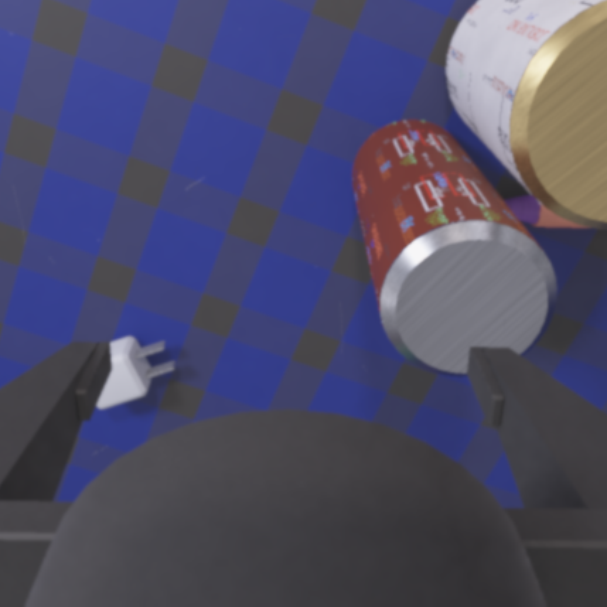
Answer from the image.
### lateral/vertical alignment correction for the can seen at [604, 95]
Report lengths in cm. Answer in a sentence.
You'd go 9.3 cm to the right and 3.4 cm up.

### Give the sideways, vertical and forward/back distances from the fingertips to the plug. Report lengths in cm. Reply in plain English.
About 8.0 cm to the left, 12.1 cm down and 18.6 cm forward.

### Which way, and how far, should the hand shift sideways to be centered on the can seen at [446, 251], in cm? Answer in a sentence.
It's 4.5 cm to the right.

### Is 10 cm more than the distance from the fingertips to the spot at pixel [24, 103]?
no

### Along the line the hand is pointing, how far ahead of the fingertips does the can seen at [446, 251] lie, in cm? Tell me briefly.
7.0 cm or so.

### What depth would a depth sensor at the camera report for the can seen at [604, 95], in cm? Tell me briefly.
Estimated at 21.0 cm.

